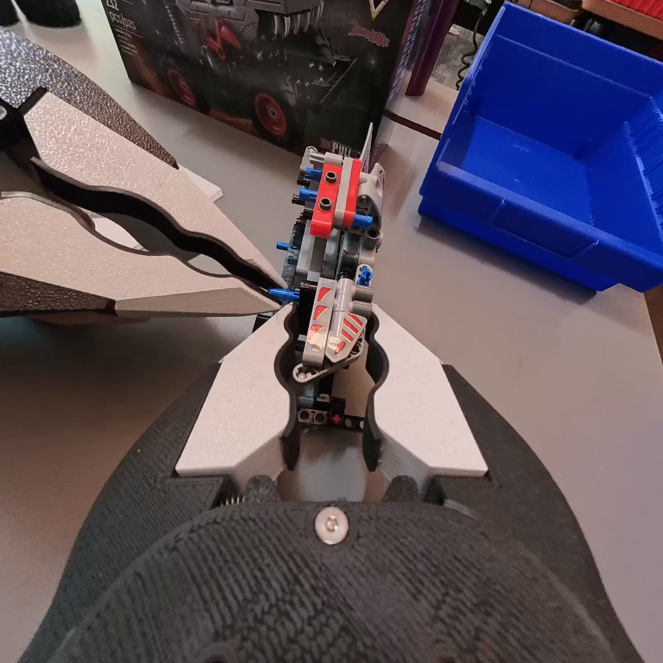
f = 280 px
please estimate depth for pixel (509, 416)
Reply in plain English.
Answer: Approximately 7.3 inches.
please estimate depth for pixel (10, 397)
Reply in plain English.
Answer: Approximately 5.4 inches.
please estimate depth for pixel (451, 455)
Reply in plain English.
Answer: Approximately 2.6 inches.
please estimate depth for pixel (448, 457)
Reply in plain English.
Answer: Approximately 2.6 inches.
